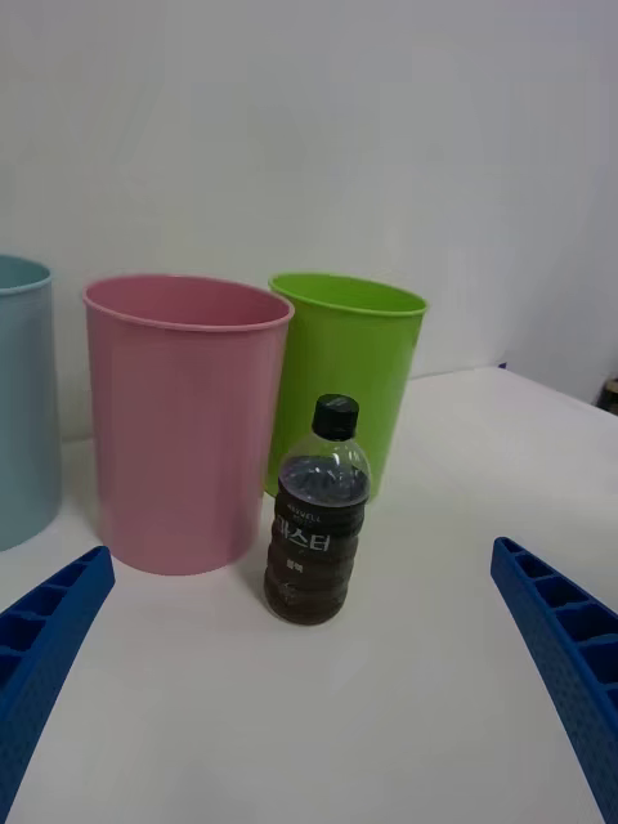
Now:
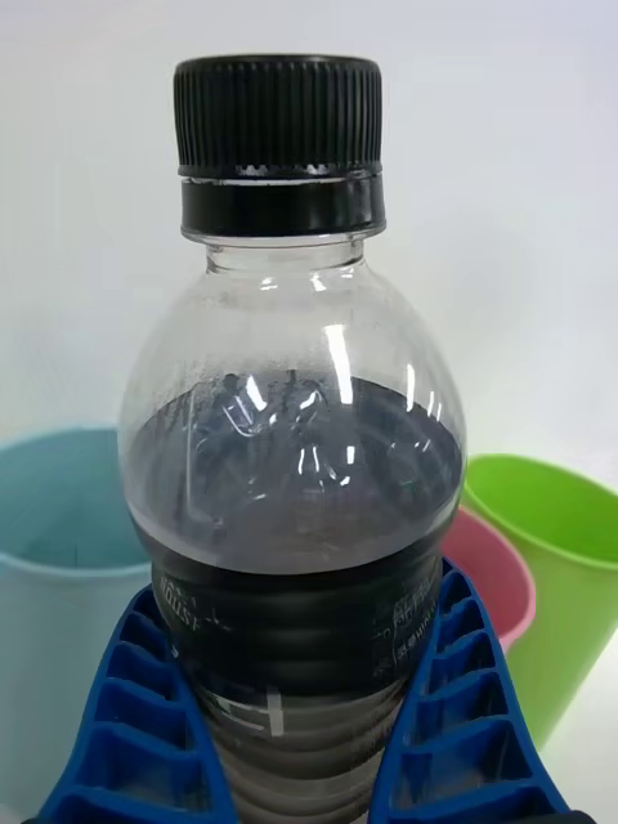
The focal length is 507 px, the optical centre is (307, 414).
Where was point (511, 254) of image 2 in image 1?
[319, 104]
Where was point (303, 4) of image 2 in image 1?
out of view
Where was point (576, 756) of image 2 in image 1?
[397, 506]
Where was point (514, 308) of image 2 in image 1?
[333, 159]
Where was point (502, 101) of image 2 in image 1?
out of view
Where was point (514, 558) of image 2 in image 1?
[288, 303]
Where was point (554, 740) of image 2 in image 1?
[382, 500]
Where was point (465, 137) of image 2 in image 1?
out of view
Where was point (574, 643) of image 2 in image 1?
[364, 390]
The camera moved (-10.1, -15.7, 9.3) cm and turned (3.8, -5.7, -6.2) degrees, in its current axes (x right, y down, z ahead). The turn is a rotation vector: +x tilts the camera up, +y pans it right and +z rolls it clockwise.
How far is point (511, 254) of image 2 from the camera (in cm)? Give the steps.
Match in image 1: (319, 104)
Lens distortion: small
With the camera's turn undone = (319, 104) rotated by (-3.8, 5.7, 6.2) degrees = (399, 151)
Parallax in x = 399 - 511 = -112 px
Pixels from centre = 399 - 307 = 92 px
Depth = (focal length * move right - pixels from centre * move ahead) / parallax = (507 * (-10.1) - 92 * 9.3) / (-112) = (-5120.7 - 855.6) / (-112) = -5976.3 / (-112) = 53.4 cm
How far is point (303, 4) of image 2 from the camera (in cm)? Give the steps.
Match in image 1: out of view, so can't triangulate
Estimated depth ≈ 36.6 cm
